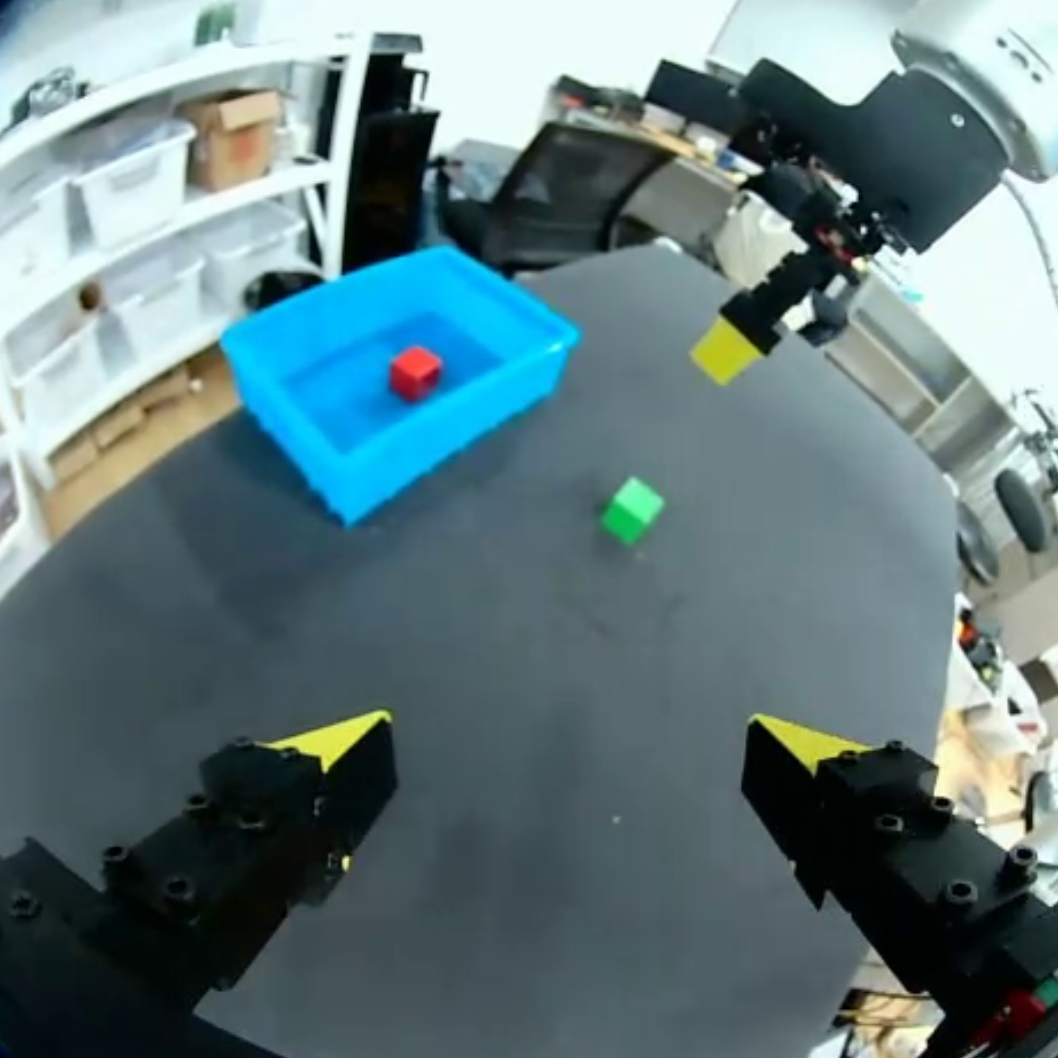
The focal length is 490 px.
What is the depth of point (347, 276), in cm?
31.6
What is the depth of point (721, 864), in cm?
25.4
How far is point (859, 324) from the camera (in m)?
2.133
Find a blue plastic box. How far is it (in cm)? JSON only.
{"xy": [310, 359], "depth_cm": 34.0}
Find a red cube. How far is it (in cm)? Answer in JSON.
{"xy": [418, 366], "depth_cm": 34.3}
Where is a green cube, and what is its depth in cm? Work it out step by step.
Position in the image: (632, 510)
Opposite edges: (614, 533), (650, 488)
Apparent size = sqrt((650 - 614)**2 + (533 - 488)**2) = 58 px
Actual size ~ 4.2 cm
Depth = focal length * actual size / apparent size = 490 * 4.2 / 58 = 35.5 cm
